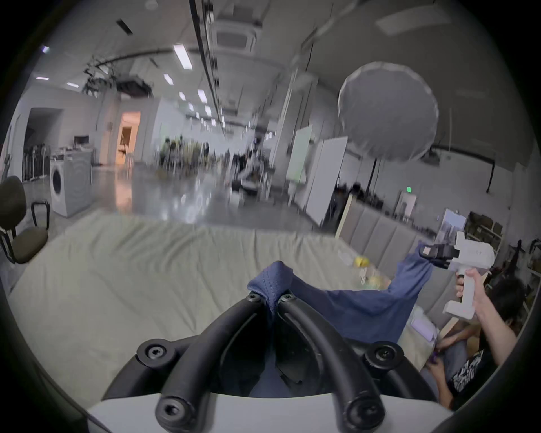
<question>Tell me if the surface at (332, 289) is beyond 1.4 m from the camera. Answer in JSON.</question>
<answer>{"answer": false}</answer>
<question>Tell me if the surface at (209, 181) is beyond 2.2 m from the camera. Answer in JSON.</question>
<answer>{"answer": true}</answer>
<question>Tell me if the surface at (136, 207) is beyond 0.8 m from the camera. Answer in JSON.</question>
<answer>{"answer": true}</answer>
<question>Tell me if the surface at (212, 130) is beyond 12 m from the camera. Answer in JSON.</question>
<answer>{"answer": false}</answer>
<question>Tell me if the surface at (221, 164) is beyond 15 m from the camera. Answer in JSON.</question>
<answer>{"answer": false}</answer>
